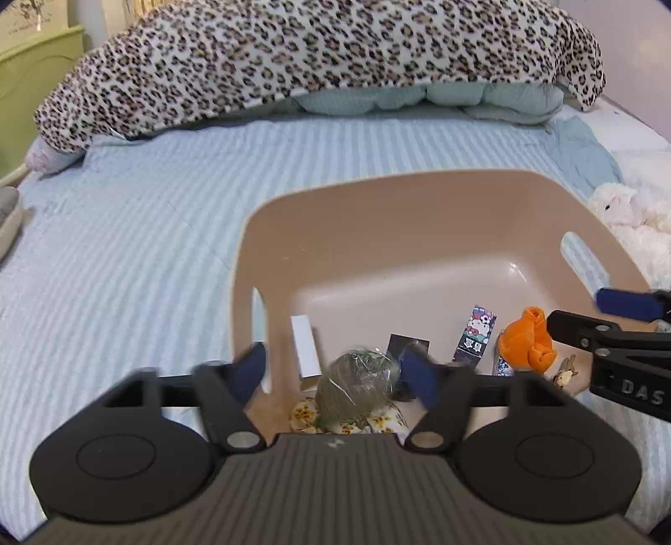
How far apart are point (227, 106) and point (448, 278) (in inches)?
22.45

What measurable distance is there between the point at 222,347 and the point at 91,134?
726 millimetres

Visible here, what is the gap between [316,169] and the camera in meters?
0.471

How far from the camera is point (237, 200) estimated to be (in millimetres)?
415

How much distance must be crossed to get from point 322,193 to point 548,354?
0.224 meters

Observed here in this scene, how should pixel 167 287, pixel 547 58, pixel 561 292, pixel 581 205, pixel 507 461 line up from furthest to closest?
1. pixel 547 58
2. pixel 167 287
3. pixel 561 292
4. pixel 581 205
5. pixel 507 461

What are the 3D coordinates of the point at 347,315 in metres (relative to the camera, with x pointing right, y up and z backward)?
(0.010, -0.039, -0.291)

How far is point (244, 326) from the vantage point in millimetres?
173

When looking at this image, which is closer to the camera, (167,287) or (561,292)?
(561,292)

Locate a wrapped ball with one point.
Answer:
(357,387)

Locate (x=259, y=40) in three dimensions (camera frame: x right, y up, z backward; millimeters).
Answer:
(-152, 462, -479)

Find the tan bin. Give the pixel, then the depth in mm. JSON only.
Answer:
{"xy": [377, 209], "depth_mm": 259}

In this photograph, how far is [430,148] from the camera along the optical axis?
0.512 meters

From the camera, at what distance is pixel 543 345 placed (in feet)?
0.695

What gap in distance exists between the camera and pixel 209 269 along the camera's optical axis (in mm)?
330

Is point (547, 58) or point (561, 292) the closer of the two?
point (561, 292)

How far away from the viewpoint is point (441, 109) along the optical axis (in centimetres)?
66.1

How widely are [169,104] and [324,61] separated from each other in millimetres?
356

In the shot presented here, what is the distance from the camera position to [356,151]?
51.1 centimetres
